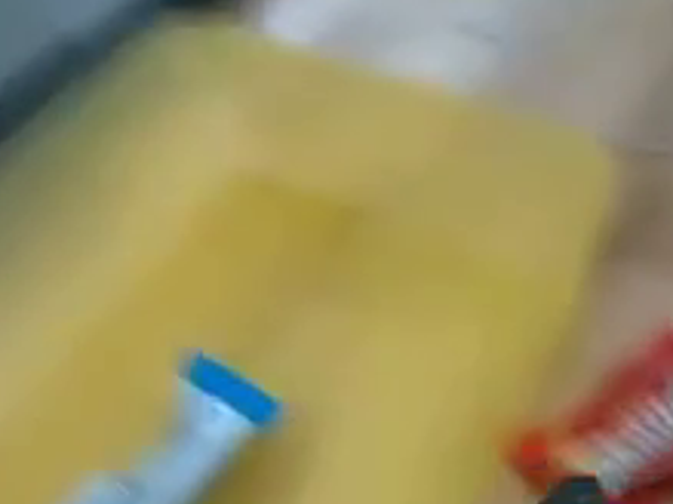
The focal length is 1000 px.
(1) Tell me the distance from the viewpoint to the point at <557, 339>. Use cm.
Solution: 36.0 cm
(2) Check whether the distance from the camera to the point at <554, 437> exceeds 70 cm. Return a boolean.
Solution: false
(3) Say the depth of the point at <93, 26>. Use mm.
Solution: 501 mm
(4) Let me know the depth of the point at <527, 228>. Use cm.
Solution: 37.7 cm
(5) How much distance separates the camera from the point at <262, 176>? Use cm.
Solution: 44.3 cm
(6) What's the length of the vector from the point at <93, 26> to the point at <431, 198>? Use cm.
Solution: 19.2 cm
